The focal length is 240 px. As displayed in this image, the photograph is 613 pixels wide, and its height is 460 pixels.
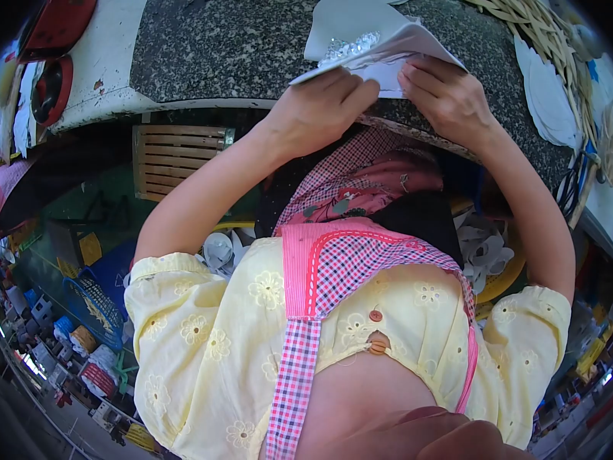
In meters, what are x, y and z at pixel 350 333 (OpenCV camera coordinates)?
(0.038, 0.089, 0.186)

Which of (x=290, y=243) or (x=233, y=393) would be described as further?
(x=290, y=243)

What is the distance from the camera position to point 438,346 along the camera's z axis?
0.508 ft

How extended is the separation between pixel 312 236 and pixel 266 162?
8.5 centimetres

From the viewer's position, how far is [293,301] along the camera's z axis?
0.183 metres

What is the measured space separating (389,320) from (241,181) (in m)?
0.192

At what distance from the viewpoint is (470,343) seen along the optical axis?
152 millimetres

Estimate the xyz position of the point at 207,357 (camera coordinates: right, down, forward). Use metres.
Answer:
(-0.074, 0.093, 0.143)

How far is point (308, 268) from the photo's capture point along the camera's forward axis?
202mm

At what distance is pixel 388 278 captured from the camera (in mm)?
218

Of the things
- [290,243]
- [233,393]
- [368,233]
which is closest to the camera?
[233,393]

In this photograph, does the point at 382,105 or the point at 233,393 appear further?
the point at 382,105

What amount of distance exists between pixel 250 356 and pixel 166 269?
12.6cm

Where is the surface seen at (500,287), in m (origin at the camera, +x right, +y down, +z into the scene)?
(0.991, 0.269, 0.863)

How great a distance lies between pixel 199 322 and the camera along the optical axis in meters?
0.169

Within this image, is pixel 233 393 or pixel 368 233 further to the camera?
pixel 368 233

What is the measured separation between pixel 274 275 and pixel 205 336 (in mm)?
80

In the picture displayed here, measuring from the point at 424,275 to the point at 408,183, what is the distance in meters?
0.221

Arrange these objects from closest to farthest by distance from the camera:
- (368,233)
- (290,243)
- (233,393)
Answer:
1. (233,393)
2. (290,243)
3. (368,233)

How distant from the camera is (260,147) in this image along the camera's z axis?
0.677 ft

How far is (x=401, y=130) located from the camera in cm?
27.1

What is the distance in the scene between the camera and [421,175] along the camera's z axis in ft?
1.237

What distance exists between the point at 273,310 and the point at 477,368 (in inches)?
7.73
